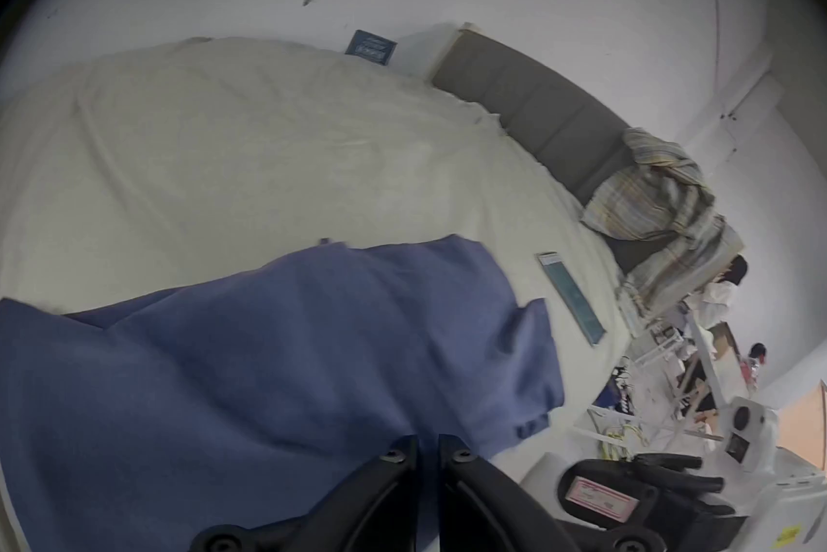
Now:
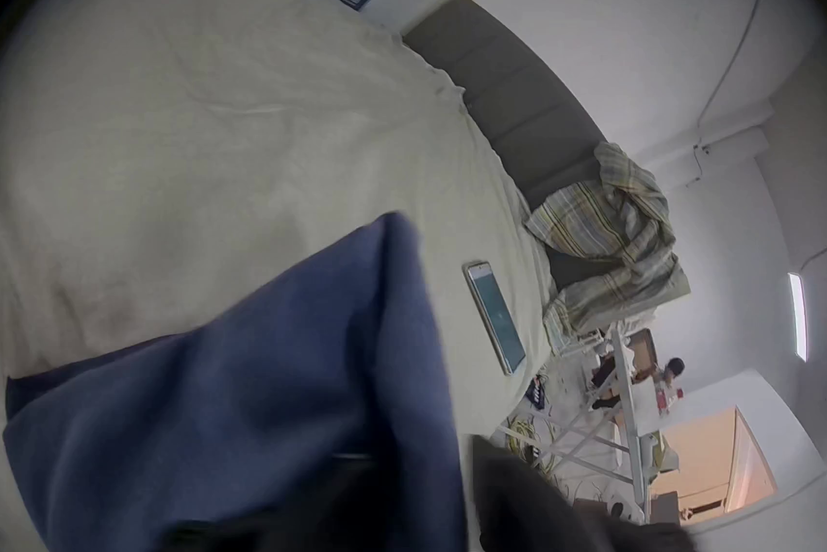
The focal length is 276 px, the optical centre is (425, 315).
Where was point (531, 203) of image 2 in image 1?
[582, 200]
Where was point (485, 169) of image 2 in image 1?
[535, 179]
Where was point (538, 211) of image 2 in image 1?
[590, 205]
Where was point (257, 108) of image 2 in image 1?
[349, 142]
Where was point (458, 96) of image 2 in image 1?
[495, 122]
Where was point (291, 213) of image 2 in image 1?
[398, 210]
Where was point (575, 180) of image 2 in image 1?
[614, 169]
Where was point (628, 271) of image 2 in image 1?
[682, 240]
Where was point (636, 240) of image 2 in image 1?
[682, 208]
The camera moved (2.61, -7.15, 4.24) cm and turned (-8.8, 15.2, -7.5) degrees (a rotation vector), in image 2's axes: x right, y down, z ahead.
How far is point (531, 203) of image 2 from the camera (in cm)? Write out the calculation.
Match in image 1: (582, 200)
Lens distortion: too large to triangulate
Depth by eye: about 58.0 cm
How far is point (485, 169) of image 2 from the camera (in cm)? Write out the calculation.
Match in image 1: (535, 179)
Lens distortion: too large to triangulate
Depth by eye: about 51.8 cm
